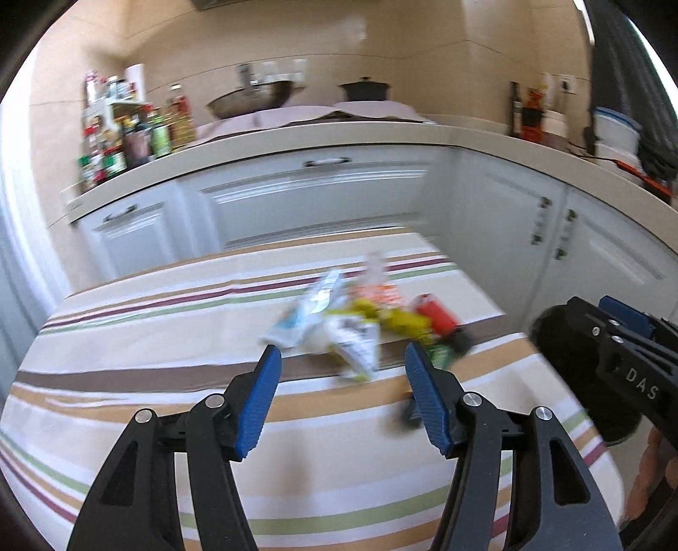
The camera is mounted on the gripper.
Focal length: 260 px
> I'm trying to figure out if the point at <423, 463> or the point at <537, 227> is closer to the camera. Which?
the point at <423, 463>
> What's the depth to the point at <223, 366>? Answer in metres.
approx. 0.211 meters
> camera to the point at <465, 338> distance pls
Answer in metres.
approx. 0.202 meters
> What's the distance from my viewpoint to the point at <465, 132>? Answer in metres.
approx. 0.594 meters
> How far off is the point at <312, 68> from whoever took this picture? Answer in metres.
approx. 0.848 meters
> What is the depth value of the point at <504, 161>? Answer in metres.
approx. 0.515 meters
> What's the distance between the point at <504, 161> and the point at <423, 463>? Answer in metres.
approx. 0.679 meters
